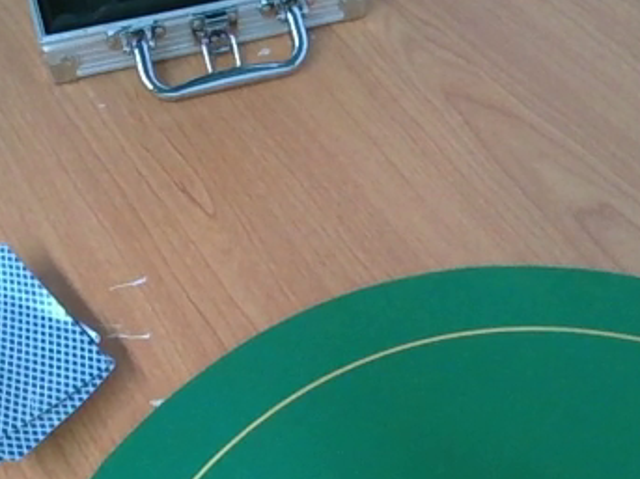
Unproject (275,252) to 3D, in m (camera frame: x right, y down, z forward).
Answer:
(-0.023, 0.007, 0.376)

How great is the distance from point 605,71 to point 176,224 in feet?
0.929

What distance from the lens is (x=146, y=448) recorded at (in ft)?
1.000

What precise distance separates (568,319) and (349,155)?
146 millimetres

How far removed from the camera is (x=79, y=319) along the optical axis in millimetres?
344

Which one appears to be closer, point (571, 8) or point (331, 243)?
point (331, 243)

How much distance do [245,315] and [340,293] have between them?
0.049 meters

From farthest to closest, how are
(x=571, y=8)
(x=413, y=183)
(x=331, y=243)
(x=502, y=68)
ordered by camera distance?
(x=571, y=8)
(x=502, y=68)
(x=413, y=183)
(x=331, y=243)

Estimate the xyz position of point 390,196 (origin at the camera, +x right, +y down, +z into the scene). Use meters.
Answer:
(0.037, -0.023, 0.404)

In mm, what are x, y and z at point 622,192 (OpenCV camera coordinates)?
(163, -24, 416)

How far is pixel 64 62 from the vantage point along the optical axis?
1.407 ft

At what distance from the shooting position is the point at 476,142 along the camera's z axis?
43.2 cm

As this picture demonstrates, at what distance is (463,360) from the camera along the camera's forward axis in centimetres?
34.3

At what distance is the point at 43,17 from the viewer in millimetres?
432

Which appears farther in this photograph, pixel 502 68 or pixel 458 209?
pixel 502 68

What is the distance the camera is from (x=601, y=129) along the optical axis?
44.4 cm

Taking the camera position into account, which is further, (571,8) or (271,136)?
(571,8)

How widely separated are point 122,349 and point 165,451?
57mm

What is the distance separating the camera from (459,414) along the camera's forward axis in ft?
1.071

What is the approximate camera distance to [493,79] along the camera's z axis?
46.6 cm

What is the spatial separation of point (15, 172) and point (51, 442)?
16.4 cm

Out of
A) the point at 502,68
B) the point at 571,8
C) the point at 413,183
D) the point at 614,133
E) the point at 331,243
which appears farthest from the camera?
the point at 571,8

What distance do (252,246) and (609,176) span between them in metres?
0.202
